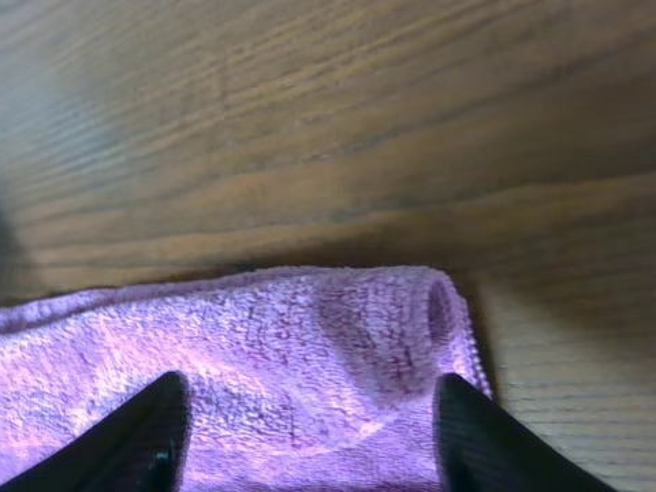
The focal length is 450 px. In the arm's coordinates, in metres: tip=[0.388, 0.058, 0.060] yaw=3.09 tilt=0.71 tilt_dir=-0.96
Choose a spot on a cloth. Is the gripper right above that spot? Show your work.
Cloth: pixel (309, 349)
Spot straight below the gripper: (360, 382)
Offset right in the picture ≈ -0.015 m
Offset up in the picture ≈ 0.008 m
Picture right, in the arm's axes = (cos(yaw), sin(yaw)) = (cos(3.09), sin(3.09)) = (-0.999, 0.052)
Picture up, in the arm's axes = (-sin(yaw), cos(yaw)) = (-0.052, -0.999)
Move = offset right × picture right + offset up × picture up = -0.015 × (-0.999, 0.052) + 0.008 × (-0.052, -0.999) = (0.015, -0.009) m
Target = tip + move = (0.388, 0.058) + (0.015, -0.009) = (0.403, 0.049) m
Length of the move = √(0.015² + (-0.009)²) = 0.017 m
Lined up (within 0.02 m)? 0.017 < 0.02, so yes
